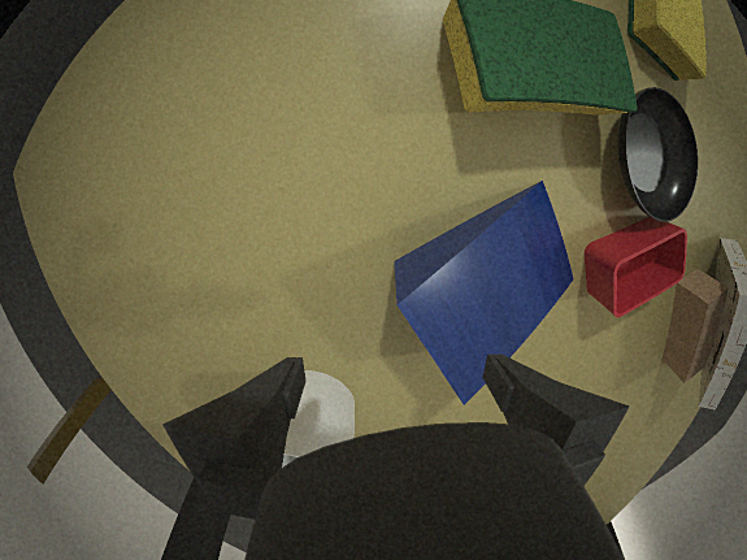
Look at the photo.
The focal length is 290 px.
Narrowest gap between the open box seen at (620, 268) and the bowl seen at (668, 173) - 0.5cm
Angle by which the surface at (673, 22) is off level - 0 deg
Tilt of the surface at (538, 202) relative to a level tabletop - 28 deg
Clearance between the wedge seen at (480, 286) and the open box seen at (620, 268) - 1.2cm
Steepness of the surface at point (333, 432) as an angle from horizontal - 88 deg
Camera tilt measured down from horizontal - 67 deg
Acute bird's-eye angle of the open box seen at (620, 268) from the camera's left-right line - 25 deg
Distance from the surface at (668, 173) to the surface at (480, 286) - 19.3cm
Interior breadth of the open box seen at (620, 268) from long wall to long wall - 3.9cm
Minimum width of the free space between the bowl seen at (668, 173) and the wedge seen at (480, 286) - 5.6cm
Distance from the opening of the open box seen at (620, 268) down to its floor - 3.2cm
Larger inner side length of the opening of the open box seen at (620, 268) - 8.1cm
